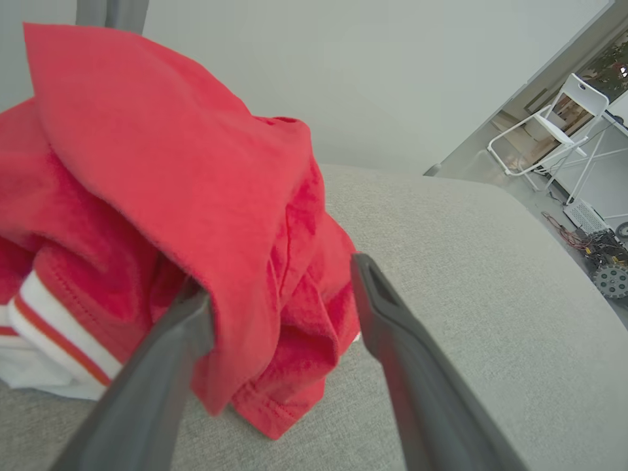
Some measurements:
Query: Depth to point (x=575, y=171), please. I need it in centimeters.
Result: 303.8 cm
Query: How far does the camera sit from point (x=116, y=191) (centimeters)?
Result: 8.4 cm
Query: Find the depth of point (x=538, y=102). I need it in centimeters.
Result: 358.9 cm
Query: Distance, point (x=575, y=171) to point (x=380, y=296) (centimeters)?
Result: 378.1 cm
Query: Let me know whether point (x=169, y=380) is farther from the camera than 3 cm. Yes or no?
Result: yes
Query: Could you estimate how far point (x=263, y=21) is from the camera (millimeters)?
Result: 476 mm
